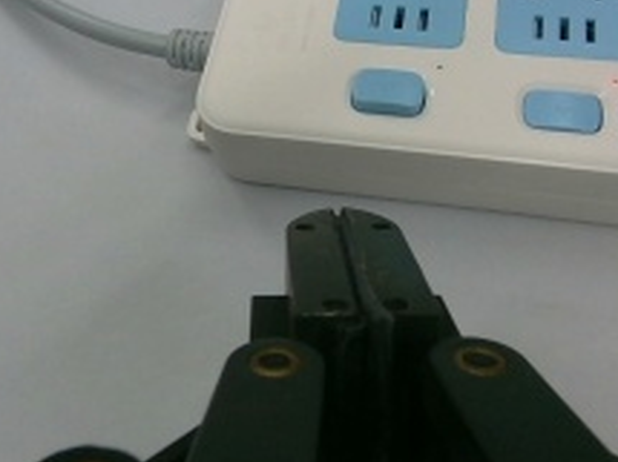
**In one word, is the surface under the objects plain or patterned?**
Plain

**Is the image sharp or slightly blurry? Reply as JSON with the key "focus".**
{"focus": "slightly blurry"}

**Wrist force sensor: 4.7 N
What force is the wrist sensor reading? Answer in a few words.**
4.7 N

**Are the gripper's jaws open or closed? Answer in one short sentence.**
The gripper's jaws are closed.

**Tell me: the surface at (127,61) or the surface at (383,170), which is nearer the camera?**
The surface at (383,170).

